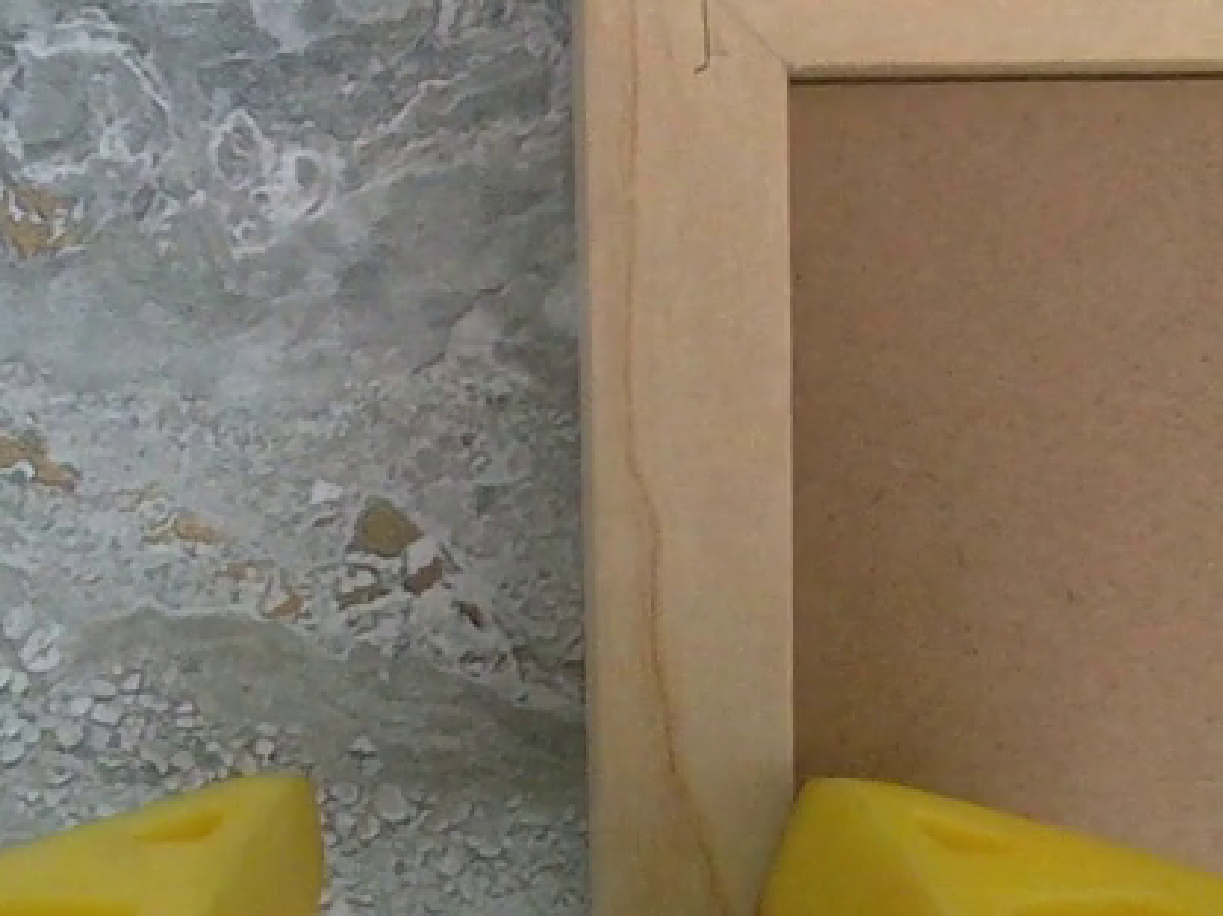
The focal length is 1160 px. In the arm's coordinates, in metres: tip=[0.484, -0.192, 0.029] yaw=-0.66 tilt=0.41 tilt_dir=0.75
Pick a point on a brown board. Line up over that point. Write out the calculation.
Brown board: at (1144, 340)
Going straight down, the gripper lands at: (575, 837)
Gap right in the image ~ 0.047 m
Gap up in the image ~ 0.040 m
Image right, in the arm's axes = (cos(yaw), sin(yaw)) = (cos(-0.66), sin(-0.66)) = (0.790, -0.613)
Image up, in the arm's axes = (-sin(yaw), cos(yaw)) = (0.613, 0.790)
Move = gap right * image right + gap up * image up = 0.047 * (0.790, -0.613) + 0.040 * (0.613, 0.790) = (0.062, 0.003) m
New position = tip + move = (0.484, -0.192) + (0.062, 0.003) = (0.546, -0.189) m
Length of the move = sqrt(0.062**2 + 0.003**2) = 0.062 m
Lined up before the move (within 0.02 m)? 0.062 >= 0.02, so no
